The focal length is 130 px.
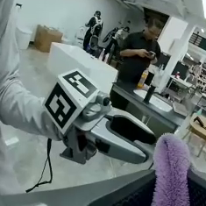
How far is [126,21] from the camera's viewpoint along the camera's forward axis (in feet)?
18.08

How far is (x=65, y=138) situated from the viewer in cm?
25.0

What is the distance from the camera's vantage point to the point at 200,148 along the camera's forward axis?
1.91m

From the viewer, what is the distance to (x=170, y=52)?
13.597ft

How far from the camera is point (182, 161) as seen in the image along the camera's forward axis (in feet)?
0.26

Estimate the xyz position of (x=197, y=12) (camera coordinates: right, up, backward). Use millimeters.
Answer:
(2322, 2686, -2681)

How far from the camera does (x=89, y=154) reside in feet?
0.83

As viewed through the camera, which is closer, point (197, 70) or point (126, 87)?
point (126, 87)

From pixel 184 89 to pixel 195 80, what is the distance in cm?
51.7

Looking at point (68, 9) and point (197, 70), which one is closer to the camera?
point (197, 70)

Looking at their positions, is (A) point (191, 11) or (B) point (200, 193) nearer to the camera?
(B) point (200, 193)

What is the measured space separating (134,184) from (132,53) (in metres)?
1.61

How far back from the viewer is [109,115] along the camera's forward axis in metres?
0.26

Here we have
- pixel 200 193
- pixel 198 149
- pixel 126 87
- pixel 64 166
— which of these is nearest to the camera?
pixel 200 193

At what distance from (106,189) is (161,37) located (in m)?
5.15

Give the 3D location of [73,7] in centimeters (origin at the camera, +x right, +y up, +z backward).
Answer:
(-134.6, 326.9, -457.7)

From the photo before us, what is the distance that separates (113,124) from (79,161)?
9.8 cm

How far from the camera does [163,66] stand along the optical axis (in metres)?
4.04

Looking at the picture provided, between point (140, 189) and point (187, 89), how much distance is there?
470.6 cm

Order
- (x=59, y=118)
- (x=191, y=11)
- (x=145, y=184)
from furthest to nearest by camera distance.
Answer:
1. (x=191, y=11)
2. (x=59, y=118)
3. (x=145, y=184)

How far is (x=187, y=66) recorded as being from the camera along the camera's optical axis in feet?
12.09

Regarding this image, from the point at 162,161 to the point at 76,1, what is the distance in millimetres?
5790

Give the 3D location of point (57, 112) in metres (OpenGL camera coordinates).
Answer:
(-0.073, -0.015, -0.231)
